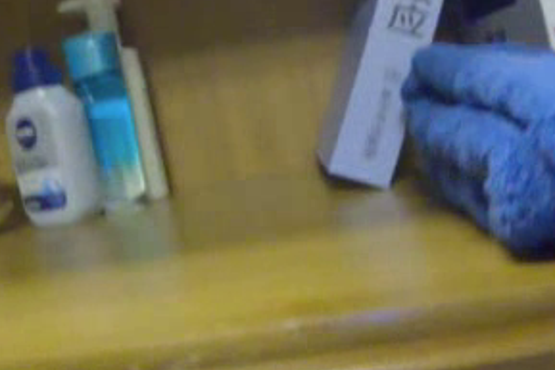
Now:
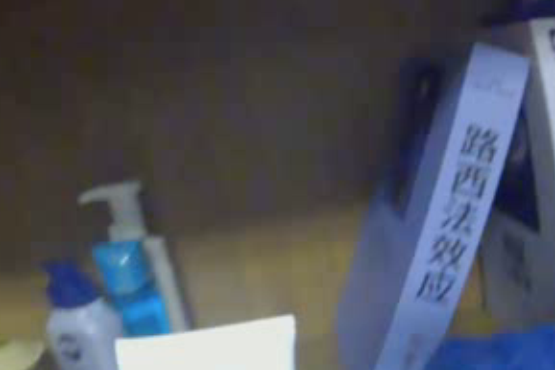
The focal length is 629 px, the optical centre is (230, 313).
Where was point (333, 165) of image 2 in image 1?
[308, 0]
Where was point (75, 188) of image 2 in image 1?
[55, 0]
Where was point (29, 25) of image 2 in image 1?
out of view
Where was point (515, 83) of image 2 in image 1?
out of view
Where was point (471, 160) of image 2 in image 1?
out of view
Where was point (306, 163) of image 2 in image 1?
out of view
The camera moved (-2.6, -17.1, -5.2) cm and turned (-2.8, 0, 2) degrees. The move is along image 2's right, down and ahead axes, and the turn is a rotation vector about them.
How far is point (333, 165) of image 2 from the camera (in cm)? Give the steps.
Match in image 1: (308, 0)
Lens distortion: too large to triangulate
Depth by eye ≈ 46.0 cm
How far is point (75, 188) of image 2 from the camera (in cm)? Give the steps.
Match in image 1: (55, 0)
Lens distortion: too large to triangulate
Depth by eye ≈ 47.3 cm
